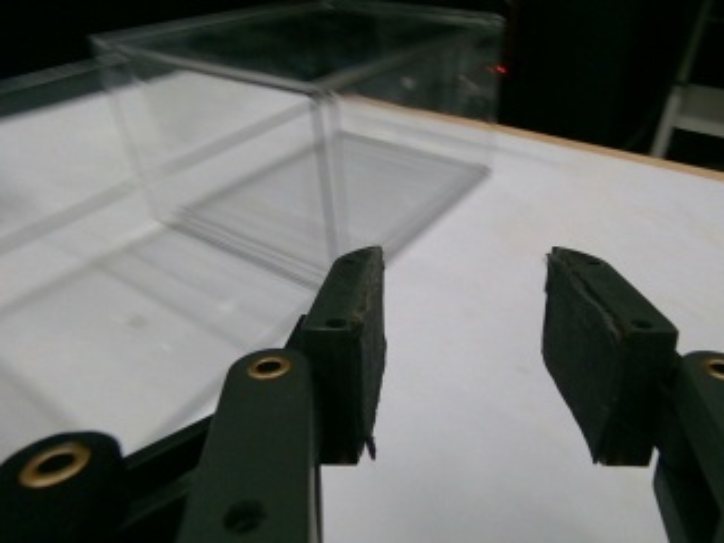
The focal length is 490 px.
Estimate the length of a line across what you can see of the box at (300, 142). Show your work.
Physical size ≈ 23.8 cm
Edge pixels: (138, 170), (495, 110)
Size in pixels = √((495 - 138)² + (170 - 110)²) = 362 px
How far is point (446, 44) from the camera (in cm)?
26.9
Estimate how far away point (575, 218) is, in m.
0.338
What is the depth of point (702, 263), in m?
0.298
